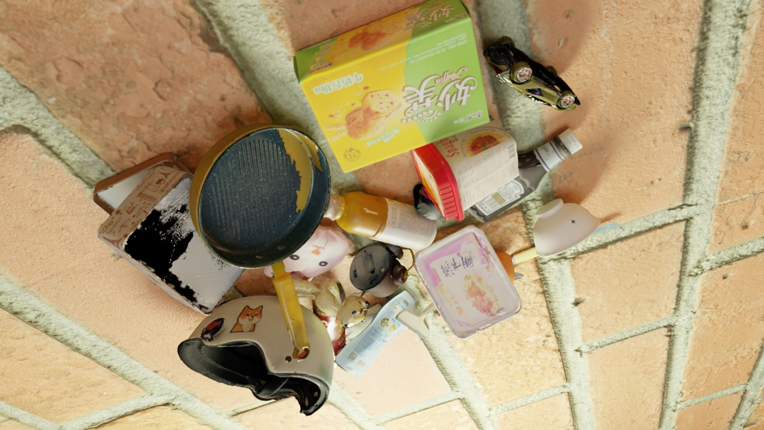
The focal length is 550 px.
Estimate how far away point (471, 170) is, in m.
0.717
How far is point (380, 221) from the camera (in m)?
0.816
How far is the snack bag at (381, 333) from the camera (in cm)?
106.6
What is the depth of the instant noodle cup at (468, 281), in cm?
95.8
